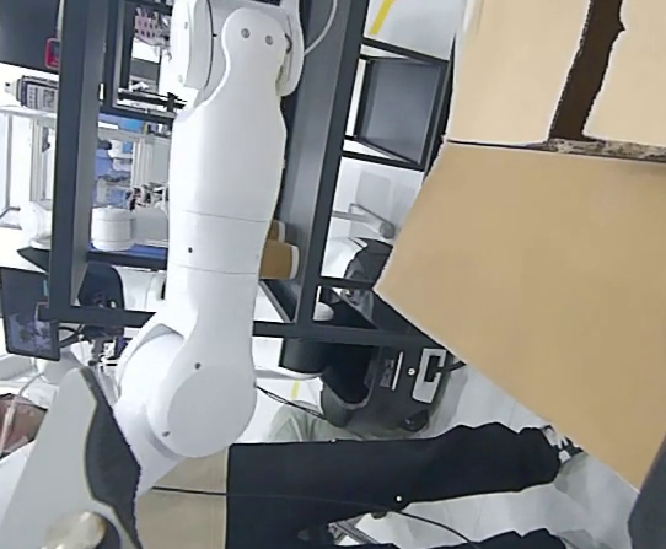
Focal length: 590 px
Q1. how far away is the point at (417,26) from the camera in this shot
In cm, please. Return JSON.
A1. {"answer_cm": 221.1}

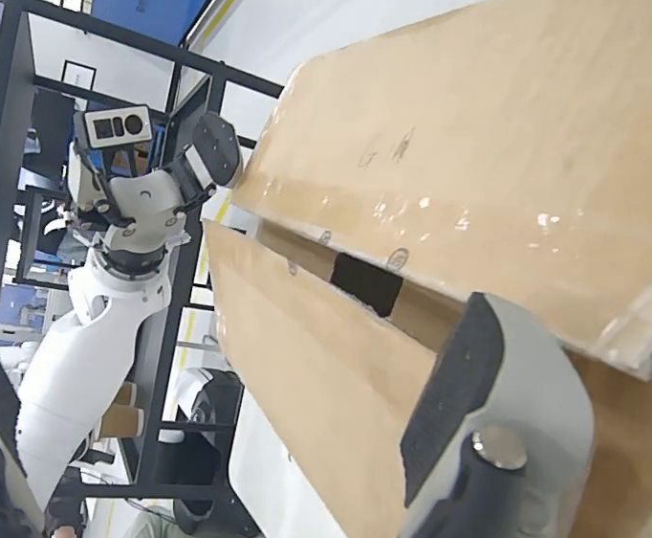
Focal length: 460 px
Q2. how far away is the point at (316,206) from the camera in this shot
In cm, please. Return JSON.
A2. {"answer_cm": 24.2}

